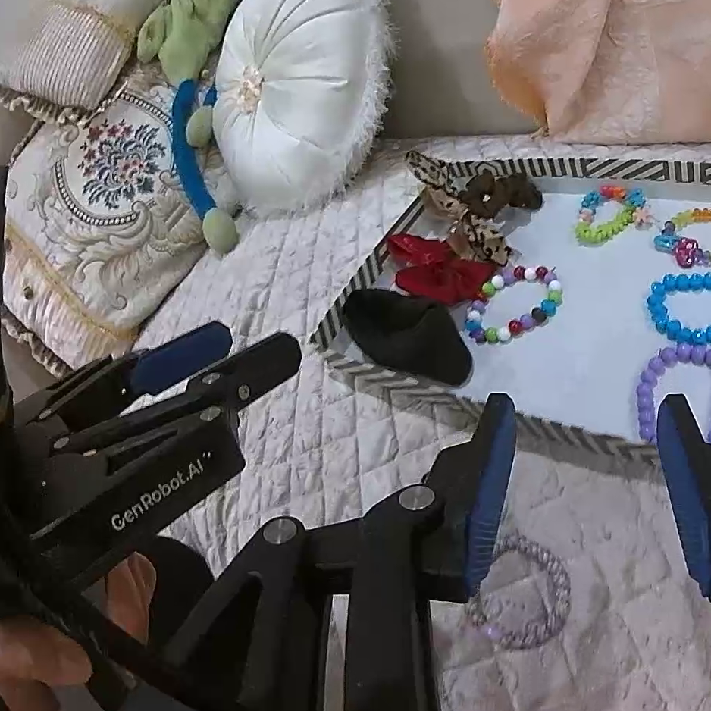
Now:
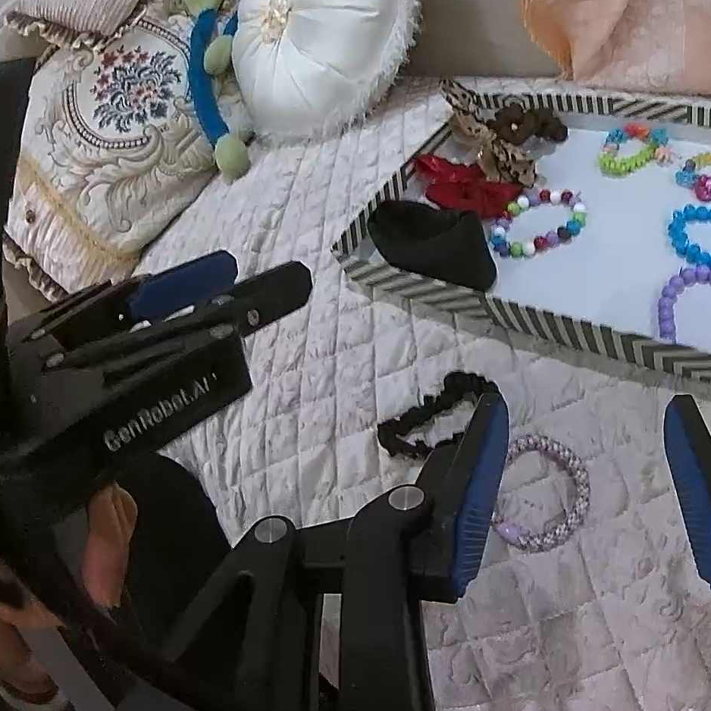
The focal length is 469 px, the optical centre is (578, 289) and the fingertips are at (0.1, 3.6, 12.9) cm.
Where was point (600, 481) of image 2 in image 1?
[581, 582]
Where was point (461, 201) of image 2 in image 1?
[432, 288]
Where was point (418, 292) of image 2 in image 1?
[395, 385]
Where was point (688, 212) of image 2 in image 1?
[668, 282]
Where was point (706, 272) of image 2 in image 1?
[687, 350]
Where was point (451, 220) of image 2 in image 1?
[420, 313]
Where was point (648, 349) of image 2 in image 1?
[624, 448]
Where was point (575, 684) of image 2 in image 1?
out of view
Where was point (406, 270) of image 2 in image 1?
[382, 364]
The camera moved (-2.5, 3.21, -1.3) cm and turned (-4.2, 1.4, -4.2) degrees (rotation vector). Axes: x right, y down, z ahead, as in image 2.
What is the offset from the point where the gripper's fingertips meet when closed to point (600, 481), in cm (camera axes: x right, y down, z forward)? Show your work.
Match in image 1: (581, 582)
Lens distortion: too large to triangulate
Estimated depth: about 22.2 cm
Right of the camera: about 1.1 cm
Down from the camera: about 9.6 cm
From the fingertips = (right, down, depth) - fingertips = (1.1, 9.6, 22.2) - (0.1, 3.6, 12.9) = (1.0, 6.0, 9.3) cm
Between the fingers? no
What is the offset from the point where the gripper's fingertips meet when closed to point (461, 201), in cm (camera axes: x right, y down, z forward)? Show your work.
Match in image 1: (432, 288)
Lens distortion: too large to triangulate
Estimated depth: about 33.4 cm
Right of the camera: about -8.6 cm
Down from the camera: about -6.5 cm
From the fingertips = (right, down, depth) - fingertips = (-8.6, -6.5, 33.4) - (0.1, 3.6, 12.9) = (-8.7, -10.1, 20.5) cm
Between the fingers? no
